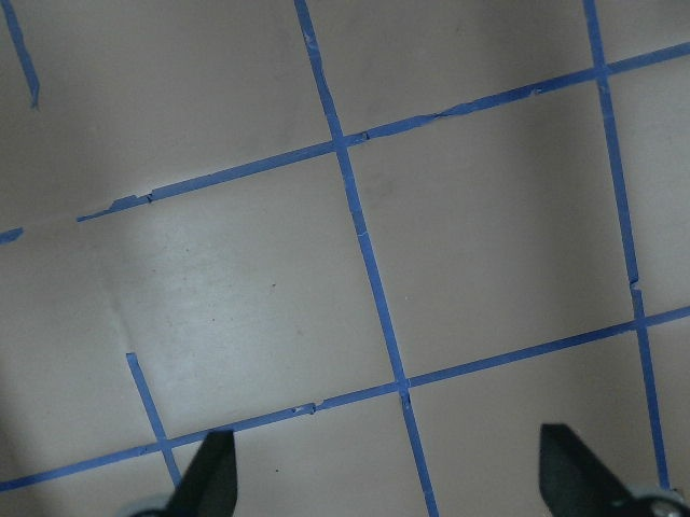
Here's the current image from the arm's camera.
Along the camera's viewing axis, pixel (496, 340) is 0.488 meters out.
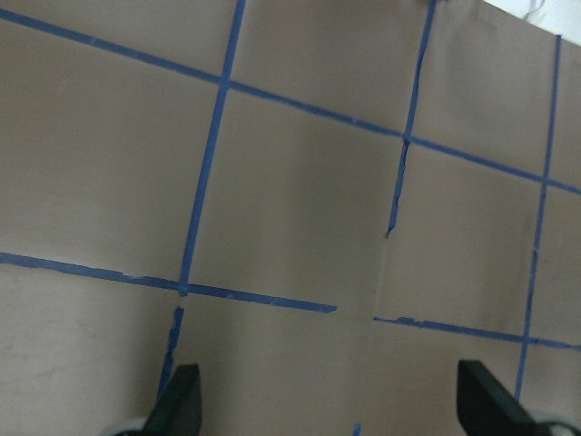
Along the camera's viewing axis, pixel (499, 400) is 0.117 meters out.
